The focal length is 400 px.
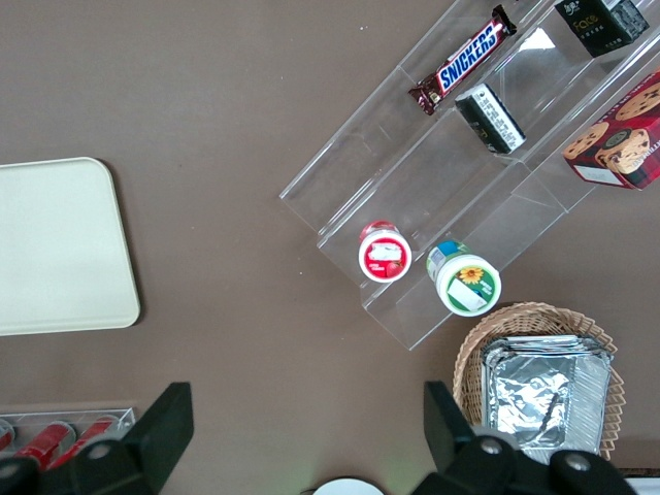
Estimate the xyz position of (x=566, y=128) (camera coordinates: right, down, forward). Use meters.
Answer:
(0.249, -0.129, 0.423)

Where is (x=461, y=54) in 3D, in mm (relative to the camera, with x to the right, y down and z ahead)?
(153, -234, 476)

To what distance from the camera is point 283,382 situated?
25.68 inches

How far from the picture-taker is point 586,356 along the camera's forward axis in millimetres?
542

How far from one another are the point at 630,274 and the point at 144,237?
73.0cm

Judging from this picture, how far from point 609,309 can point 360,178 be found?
1.405 ft

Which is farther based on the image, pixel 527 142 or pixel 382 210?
pixel 382 210

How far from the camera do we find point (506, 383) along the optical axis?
0.58 metres

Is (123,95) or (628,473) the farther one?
(628,473)

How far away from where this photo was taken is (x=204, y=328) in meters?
0.64

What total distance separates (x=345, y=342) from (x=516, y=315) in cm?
25.4

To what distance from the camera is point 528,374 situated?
57.4 centimetres

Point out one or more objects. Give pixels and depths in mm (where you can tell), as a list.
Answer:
- green gum (464, 278): 354 mm
- tray (61, 248): 610 mm
- red-lidded canister (385, 252): 416 mm
- crumpled foil pan (546, 387): 580 mm
- clear stepped rack (485, 166)

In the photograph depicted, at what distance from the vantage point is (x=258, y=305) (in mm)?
621

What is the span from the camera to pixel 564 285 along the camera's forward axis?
1.940 feet

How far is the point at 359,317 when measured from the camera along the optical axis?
2.030 feet

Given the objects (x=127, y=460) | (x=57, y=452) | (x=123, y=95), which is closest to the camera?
(x=127, y=460)

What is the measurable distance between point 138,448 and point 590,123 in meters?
0.48
